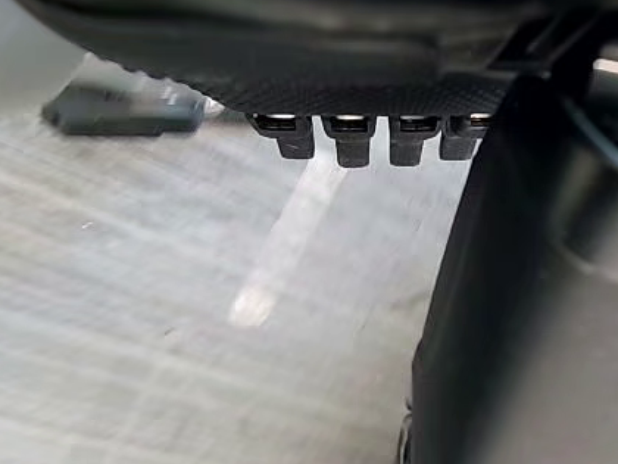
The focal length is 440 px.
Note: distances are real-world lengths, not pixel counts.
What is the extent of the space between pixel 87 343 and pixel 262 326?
240mm

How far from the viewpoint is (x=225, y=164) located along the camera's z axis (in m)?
0.62

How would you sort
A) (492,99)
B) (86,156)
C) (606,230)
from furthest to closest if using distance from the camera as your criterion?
(86,156)
(492,99)
(606,230)

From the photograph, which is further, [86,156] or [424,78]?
[86,156]

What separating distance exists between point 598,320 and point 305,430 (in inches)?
32.57

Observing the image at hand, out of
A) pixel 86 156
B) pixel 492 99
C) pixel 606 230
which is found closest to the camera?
pixel 606 230

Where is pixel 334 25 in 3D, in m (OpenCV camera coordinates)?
(0.003, -0.022, 0.046)

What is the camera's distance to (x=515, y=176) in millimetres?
47

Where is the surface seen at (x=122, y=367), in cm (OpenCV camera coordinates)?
(-26.7, 19.9, 69.0)

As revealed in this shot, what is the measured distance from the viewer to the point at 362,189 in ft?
2.19

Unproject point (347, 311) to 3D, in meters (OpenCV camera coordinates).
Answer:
(0.068, 0.134, 0.733)

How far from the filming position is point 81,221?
61.5cm

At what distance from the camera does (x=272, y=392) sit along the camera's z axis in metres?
0.75

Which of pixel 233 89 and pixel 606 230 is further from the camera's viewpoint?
pixel 233 89

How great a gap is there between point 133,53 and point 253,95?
0.03m

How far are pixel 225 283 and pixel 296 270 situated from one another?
106 mm

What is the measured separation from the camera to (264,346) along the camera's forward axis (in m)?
0.72

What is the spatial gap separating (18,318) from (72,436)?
20.5cm

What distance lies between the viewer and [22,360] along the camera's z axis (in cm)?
65.9

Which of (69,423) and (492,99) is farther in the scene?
(69,423)

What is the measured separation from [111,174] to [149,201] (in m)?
0.06

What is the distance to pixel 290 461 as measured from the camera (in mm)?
807

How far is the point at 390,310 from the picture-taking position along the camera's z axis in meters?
0.75
